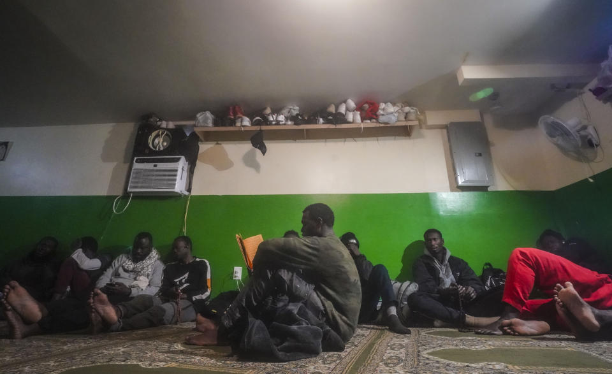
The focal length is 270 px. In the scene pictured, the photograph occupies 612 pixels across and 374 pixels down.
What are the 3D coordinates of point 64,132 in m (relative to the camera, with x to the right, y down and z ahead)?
(-3.89, -0.88, 4.30)

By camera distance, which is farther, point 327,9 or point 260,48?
point 260,48

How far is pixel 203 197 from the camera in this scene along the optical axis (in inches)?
146

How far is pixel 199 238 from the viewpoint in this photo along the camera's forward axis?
3467 mm

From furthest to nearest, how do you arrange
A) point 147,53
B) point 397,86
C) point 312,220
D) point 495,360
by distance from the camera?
point 397,86 > point 147,53 > point 312,220 > point 495,360

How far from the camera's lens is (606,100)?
2.85m

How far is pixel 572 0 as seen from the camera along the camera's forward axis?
235 centimetres

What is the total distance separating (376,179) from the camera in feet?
12.1

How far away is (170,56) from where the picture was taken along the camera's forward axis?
2980mm

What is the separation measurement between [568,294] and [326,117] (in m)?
2.94

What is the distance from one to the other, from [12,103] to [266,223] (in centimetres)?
403

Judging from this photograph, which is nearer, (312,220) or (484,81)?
(312,220)

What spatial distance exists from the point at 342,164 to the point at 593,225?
114 inches

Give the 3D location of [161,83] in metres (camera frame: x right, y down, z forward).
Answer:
(-1.84, -1.33, 3.40)

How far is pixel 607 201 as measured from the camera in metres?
2.82

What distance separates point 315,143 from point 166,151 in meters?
2.14

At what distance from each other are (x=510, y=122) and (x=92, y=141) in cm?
638

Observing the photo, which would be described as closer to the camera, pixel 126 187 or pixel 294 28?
pixel 294 28

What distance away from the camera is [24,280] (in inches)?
119

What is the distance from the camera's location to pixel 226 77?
3299mm

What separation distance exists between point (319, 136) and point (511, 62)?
244 cm

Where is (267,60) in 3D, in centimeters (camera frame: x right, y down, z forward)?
(-44, -144, 303)

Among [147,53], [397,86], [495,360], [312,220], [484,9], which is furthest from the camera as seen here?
[397,86]
